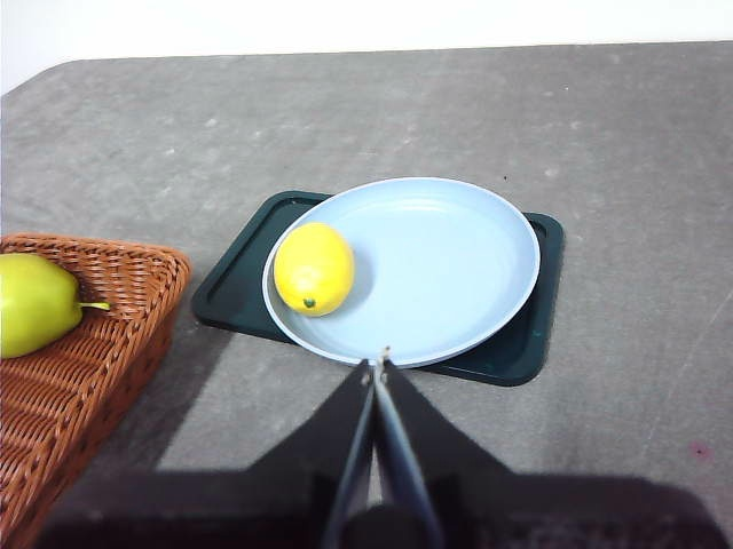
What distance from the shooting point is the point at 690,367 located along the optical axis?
1.018ft

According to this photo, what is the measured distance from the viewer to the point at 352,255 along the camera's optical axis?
14.62 inches

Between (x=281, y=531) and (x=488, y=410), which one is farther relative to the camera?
(x=488, y=410)

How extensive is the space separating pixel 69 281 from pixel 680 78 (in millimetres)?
611

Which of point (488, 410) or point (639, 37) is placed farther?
point (639, 37)

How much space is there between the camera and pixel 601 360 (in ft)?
1.060

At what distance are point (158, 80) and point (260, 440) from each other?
65.7cm

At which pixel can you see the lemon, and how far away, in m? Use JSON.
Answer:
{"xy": [313, 267], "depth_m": 0.341}

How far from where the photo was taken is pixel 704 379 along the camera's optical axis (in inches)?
11.93

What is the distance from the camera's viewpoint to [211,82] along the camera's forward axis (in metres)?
0.740

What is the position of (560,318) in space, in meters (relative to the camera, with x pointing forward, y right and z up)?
(0.351, 0.125, -0.031)

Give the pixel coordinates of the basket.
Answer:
(104, 343)

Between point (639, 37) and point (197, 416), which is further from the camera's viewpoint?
point (639, 37)

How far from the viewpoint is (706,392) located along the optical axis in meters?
0.297

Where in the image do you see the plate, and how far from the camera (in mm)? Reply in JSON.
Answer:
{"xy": [458, 257], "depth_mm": 390}

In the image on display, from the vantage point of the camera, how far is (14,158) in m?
0.667

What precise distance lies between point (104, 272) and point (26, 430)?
0.118 metres

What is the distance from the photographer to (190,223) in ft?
1.638

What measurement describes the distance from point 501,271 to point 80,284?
0.318 meters

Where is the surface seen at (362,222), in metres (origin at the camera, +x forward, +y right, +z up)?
(0.433, -0.011, 0.043)

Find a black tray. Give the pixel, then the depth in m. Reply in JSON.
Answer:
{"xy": [529, 343], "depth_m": 0.331}
